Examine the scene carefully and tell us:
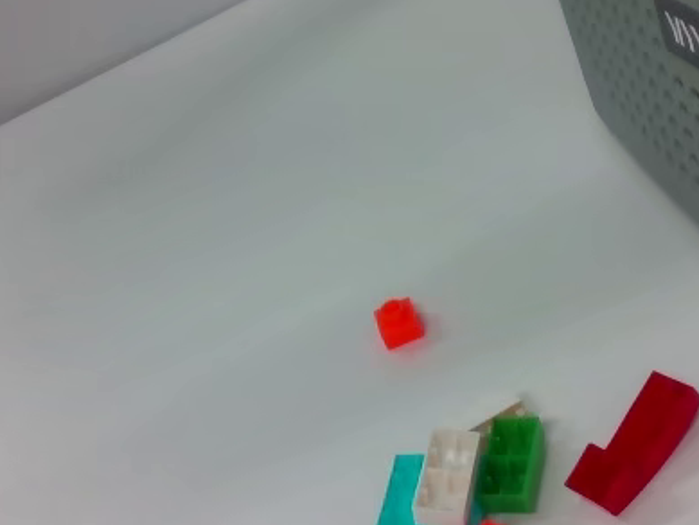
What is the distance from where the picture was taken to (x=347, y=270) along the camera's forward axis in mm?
472

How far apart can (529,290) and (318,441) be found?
99mm

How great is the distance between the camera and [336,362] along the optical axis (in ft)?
1.421

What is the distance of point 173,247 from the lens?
0.542 meters

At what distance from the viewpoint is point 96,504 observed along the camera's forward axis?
43.0cm

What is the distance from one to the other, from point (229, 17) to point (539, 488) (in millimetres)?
459

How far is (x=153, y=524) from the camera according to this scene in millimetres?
410

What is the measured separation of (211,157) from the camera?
0.591 m

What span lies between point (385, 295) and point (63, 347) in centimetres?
16.6

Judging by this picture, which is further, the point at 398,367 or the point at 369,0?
the point at 369,0

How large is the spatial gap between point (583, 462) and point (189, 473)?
159 millimetres

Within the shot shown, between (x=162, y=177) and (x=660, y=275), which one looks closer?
(x=660, y=275)

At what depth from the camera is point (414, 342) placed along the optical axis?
0.424 meters

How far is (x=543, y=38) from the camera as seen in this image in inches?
21.42

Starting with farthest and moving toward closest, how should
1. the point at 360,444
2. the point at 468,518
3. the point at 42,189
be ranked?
the point at 42,189, the point at 360,444, the point at 468,518

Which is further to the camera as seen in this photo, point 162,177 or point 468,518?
point 162,177

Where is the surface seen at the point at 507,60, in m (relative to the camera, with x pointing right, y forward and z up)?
(0.079, 0.543, 0.101)

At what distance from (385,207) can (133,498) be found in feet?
0.556

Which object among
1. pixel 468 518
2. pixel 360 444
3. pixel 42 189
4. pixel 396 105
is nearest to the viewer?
pixel 468 518

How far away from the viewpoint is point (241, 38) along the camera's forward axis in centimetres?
68.5

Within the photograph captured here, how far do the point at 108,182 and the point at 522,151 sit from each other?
251 mm

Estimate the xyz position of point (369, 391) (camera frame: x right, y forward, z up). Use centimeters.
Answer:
(0.8, 41.4, -4.9)

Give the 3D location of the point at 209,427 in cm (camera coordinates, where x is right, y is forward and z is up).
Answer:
(-5.6, 43.6, -6.6)
